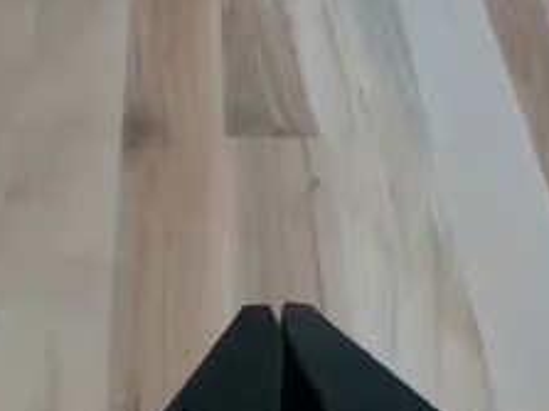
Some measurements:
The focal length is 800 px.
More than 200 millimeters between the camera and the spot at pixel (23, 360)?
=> yes
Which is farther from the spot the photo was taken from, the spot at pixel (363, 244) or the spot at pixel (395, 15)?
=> spot at pixel (395, 15)
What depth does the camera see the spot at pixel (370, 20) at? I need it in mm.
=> 393
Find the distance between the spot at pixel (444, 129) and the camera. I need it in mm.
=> 355
